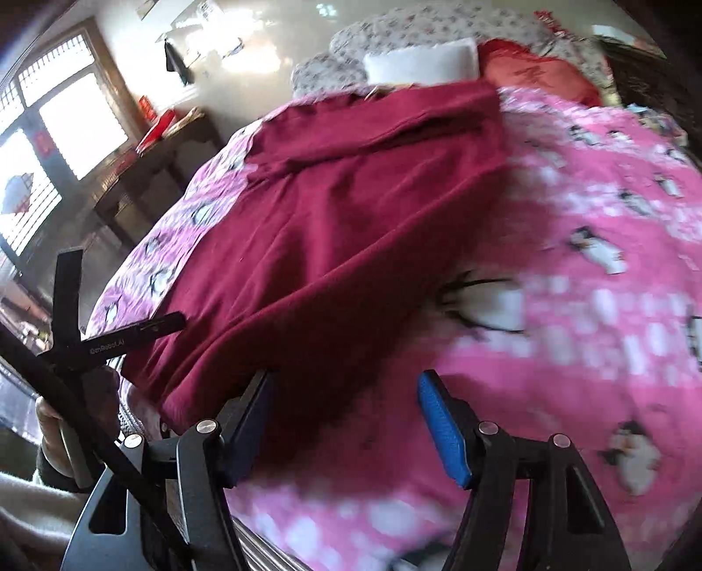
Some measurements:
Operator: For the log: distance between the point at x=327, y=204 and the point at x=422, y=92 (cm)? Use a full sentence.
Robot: Measured in 3D, the distance from the point at x=327, y=204 to the point at x=422, y=92 is 20.5 centimeters.
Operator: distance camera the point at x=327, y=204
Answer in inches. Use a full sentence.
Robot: The estimated depth of the point at x=327, y=204 from the camera is 9.0 inches.
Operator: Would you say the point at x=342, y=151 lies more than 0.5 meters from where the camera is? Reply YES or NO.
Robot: NO
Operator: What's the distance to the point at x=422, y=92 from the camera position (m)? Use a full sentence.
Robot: The depth of the point at x=422, y=92 is 0.248 meters.
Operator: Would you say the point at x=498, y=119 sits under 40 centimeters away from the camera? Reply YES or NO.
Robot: YES
